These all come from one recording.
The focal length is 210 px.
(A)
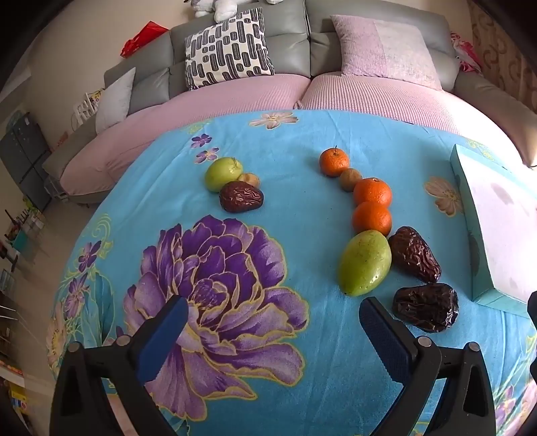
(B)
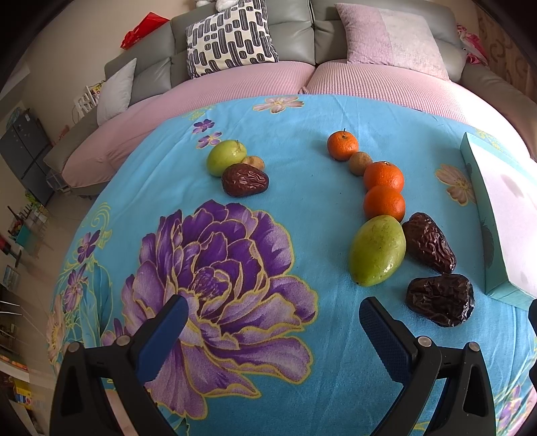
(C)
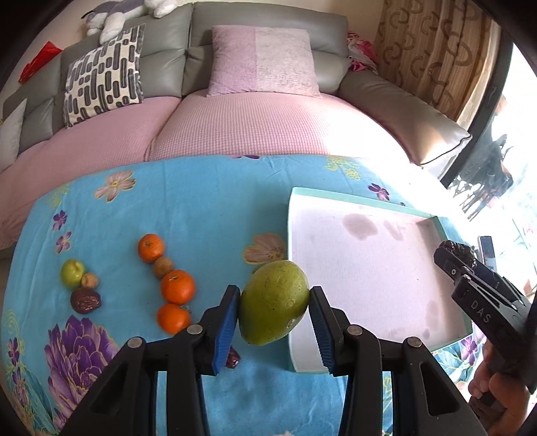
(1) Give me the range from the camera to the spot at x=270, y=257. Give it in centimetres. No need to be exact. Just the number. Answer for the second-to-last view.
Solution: 16
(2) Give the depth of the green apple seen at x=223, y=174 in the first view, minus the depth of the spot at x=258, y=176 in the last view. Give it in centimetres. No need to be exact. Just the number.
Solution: -11
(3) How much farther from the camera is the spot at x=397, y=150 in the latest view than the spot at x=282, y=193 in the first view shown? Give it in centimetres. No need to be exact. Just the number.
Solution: 28
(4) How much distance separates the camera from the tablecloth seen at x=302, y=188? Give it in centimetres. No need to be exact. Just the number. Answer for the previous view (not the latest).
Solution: 19
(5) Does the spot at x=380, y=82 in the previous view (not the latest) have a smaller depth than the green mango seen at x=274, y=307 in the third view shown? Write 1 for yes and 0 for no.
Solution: 0
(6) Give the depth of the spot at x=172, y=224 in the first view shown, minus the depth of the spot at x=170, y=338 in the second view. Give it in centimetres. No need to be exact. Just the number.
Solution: 13
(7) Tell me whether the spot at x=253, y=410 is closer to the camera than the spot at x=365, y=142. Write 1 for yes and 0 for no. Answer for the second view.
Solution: 1
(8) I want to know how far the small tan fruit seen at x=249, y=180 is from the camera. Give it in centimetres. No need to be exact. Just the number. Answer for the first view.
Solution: 22
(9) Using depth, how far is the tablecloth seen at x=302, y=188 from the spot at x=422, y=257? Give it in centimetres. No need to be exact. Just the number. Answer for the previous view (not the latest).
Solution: 12
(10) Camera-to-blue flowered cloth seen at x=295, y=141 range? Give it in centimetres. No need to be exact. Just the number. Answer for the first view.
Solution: 28
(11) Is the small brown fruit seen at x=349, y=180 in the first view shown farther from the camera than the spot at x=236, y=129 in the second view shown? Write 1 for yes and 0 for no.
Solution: 0
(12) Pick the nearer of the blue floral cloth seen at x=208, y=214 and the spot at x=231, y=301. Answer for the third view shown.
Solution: spot at x=231, y=301
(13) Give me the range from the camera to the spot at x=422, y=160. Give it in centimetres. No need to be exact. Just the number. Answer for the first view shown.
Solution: 22
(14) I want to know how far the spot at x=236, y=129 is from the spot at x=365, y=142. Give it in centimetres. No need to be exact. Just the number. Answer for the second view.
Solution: 18
